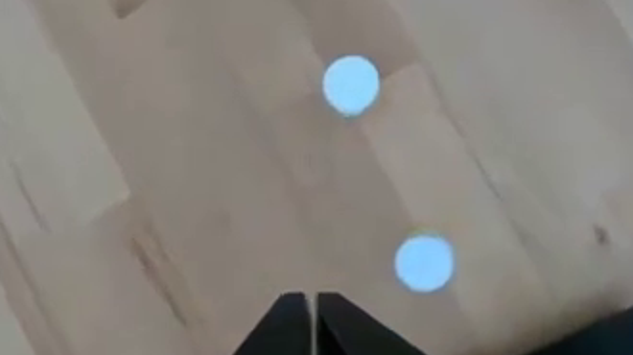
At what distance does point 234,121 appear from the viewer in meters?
0.373

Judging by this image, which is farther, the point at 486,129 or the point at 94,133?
the point at 94,133

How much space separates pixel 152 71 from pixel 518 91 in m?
0.212

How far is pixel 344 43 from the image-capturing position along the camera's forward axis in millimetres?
362

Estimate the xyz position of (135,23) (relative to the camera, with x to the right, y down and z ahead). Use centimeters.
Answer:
(-11.2, -9.4, 38.0)

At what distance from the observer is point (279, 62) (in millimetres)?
368

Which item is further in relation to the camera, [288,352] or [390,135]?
[390,135]

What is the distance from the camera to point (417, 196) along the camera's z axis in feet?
1.177

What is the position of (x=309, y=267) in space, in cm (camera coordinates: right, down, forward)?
(-0.5, 5.4, 37.0)

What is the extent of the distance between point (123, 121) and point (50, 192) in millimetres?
70

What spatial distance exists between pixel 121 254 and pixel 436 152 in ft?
0.666

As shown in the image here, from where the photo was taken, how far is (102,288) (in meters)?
0.391

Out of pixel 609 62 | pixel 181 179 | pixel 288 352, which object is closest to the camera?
pixel 288 352

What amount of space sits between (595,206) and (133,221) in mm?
266

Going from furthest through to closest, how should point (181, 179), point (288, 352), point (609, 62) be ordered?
1. point (181, 179)
2. point (609, 62)
3. point (288, 352)

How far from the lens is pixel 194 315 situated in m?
0.382

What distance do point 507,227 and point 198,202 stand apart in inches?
7.04

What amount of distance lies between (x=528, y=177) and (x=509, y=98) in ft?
0.143

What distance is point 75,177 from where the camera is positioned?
390 millimetres

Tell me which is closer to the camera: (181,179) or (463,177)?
(463,177)

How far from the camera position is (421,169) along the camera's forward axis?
358 millimetres

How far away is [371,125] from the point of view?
0.361 m

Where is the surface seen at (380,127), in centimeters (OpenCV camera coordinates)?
(3.5, -2.8, 36.1)
